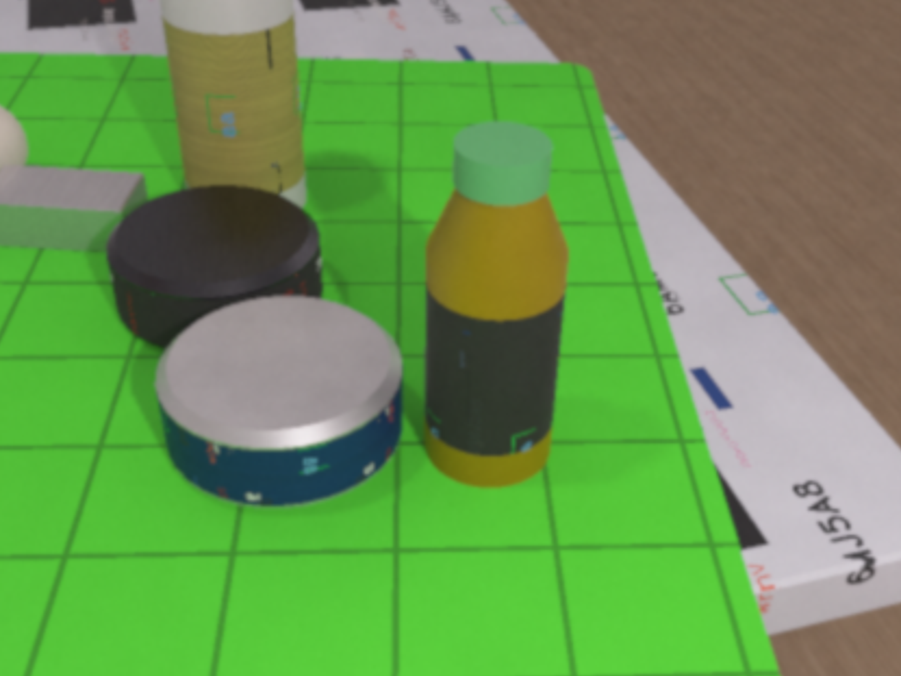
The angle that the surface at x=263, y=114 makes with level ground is 90°.
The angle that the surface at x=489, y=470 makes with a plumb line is 0°.
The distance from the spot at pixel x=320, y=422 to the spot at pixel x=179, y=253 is 12.0 cm.
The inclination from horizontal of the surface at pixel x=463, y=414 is 90°.
